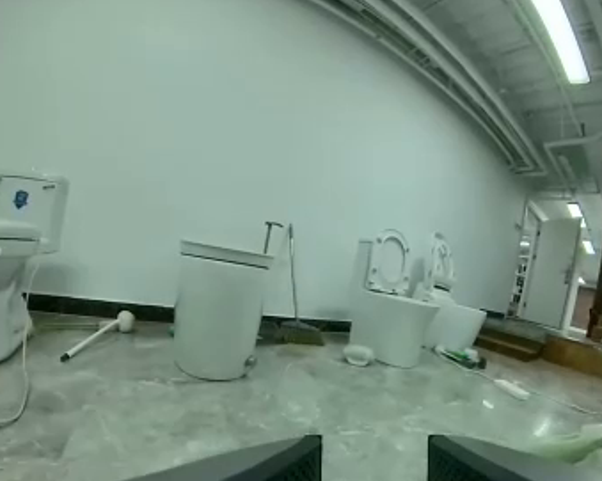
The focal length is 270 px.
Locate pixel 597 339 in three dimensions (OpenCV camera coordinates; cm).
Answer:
(405.7, 114.8, 206.5)

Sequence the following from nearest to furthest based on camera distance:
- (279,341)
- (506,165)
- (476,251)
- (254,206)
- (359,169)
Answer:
(279,341) → (254,206) → (359,169) → (476,251) → (506,165)

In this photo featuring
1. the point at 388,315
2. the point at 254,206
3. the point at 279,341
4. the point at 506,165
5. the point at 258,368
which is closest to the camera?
the point at 258,368

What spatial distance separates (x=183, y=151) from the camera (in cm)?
159.2

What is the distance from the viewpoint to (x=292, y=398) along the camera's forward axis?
2.674 feet

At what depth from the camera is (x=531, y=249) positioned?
3738 mm

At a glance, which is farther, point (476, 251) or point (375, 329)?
point (476, 251)

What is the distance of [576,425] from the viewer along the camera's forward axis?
56.1 centimetres

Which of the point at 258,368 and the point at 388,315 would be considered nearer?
the point at 258,368

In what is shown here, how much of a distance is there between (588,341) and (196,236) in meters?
3.891

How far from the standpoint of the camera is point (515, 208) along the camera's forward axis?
3306 mm

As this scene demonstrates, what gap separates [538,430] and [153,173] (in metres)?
2.231

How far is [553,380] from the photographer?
3.850ft

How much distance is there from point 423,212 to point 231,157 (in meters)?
1.721

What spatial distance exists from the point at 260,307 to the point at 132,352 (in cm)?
58.4

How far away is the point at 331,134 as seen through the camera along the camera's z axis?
1990mm

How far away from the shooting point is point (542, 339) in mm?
1895

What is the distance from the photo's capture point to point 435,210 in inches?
97.83

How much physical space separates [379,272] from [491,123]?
2563 millimetres

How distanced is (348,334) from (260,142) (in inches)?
59.24

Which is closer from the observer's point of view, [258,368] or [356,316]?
[258,368]

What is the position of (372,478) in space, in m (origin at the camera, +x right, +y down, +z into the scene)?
(0.129, 0.526, 0.430)

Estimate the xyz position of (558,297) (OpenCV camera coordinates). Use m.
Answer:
(4.204, 0.713, 3.050)
